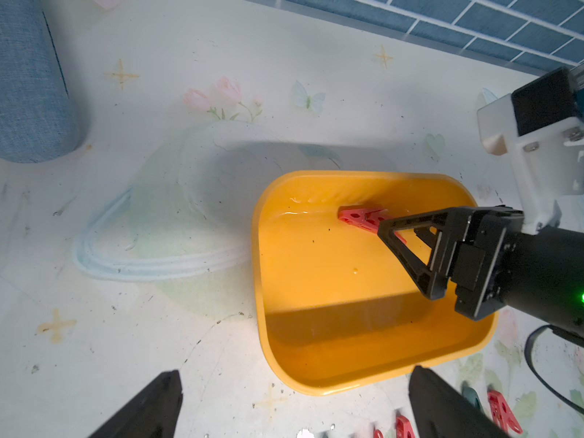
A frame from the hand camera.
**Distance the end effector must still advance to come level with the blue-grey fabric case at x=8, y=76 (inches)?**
5.7 in

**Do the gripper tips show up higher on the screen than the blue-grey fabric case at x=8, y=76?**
no

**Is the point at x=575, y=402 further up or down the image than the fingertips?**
down

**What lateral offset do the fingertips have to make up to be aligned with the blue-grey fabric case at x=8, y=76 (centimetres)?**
left: 20.7 cm

